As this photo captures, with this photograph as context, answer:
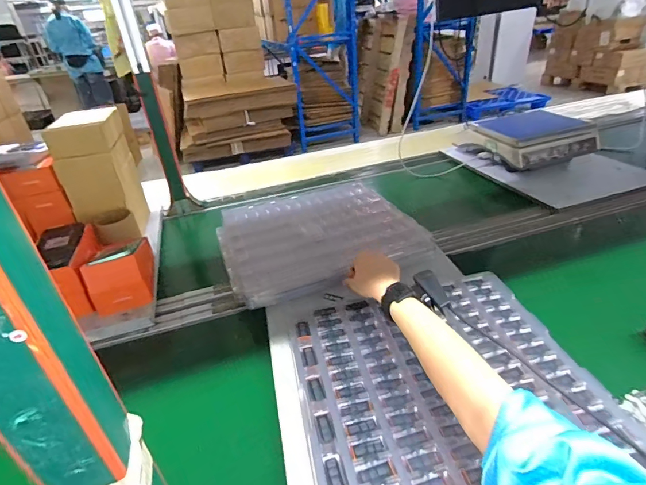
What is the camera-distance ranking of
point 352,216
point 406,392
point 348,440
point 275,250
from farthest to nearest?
point 352,216 > point 275,250 > point 406,392 > point 348,440

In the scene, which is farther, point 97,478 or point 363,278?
point 363,278

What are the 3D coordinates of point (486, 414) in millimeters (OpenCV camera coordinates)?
(162, 170, 385)

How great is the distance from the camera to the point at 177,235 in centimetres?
120.1

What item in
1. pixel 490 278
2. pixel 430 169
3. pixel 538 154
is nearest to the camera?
pixel 490 278

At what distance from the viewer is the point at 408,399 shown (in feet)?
1.721

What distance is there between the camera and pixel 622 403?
1.800 feet

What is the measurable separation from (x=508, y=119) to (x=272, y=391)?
1.478m

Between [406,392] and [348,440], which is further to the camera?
[406,392]

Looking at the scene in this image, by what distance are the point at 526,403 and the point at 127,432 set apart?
0.340 meters

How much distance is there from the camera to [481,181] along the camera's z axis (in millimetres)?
1205

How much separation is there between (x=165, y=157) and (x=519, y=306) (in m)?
0.942

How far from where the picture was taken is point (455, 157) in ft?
4.561

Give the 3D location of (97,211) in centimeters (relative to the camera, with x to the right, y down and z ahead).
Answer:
(-53.9, -7.3, 92.9)

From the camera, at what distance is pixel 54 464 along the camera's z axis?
22.9 centimetres

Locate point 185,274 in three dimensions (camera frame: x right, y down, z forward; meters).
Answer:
(-0.438, 0.103, 1.236)

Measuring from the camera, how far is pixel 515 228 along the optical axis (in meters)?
0.998

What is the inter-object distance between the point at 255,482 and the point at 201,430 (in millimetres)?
104

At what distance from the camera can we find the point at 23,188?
2.813ft

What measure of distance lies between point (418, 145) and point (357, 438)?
1.255 m

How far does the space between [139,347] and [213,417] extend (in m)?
0.259

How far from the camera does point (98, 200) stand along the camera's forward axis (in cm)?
91.7

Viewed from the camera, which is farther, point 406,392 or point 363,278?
point 363,278
